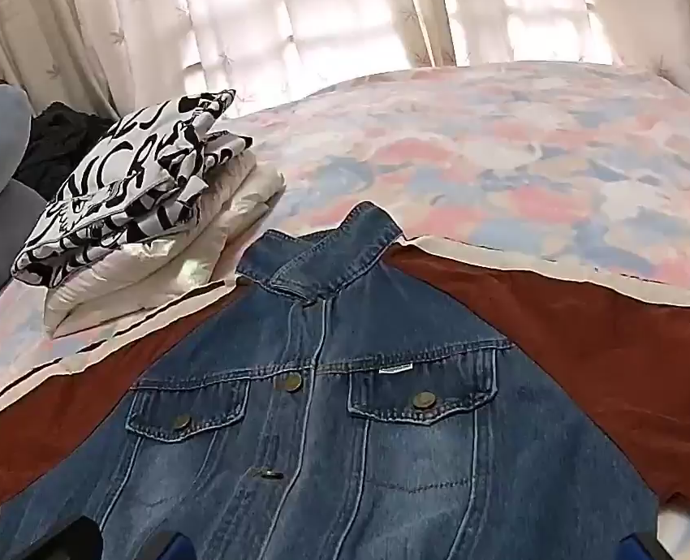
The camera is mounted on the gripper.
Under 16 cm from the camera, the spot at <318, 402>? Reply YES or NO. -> NO.
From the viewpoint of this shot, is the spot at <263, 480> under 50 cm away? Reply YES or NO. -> YES.
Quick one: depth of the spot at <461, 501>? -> About 27 cm.
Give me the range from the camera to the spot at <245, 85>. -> About 149 cm.
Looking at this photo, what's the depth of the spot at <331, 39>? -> About 137 cm.
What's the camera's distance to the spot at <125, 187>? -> About 56 cm.
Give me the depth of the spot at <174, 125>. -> About 65 cm.
